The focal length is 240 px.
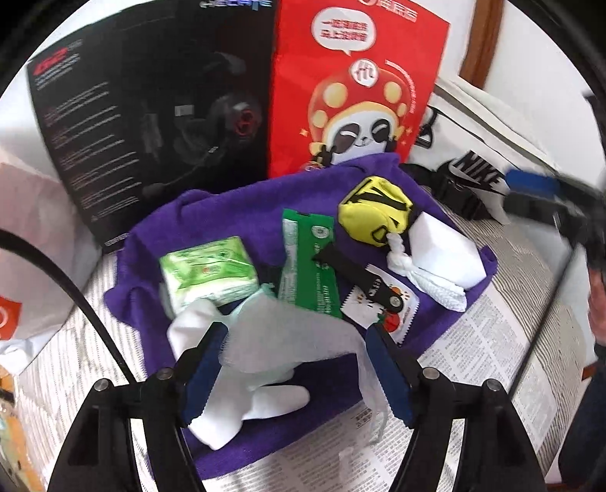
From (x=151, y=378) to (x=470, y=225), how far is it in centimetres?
42.2

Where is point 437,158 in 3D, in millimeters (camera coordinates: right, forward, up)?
(213, 314, 143)

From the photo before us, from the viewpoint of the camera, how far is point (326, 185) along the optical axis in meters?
0.270

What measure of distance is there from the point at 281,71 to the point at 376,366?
23.2 cm

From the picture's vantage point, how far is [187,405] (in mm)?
58

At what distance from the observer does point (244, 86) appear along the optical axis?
0.167m

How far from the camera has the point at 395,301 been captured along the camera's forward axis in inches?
7.79

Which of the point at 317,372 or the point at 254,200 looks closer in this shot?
the point at 317,372

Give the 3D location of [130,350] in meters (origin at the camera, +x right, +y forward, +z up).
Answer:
(-0.151, 0.150, -0.088)

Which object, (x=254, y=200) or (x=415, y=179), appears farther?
(x=415, y=179)

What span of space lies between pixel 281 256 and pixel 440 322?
154 mm

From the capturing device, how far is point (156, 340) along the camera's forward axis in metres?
0.135

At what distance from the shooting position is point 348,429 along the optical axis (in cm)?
13.6

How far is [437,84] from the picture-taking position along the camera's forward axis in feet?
0.782

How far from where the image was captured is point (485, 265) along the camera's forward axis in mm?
205

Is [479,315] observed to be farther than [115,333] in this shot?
Yes

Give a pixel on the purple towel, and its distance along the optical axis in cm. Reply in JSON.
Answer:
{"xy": [232, 217], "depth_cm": 22.8}
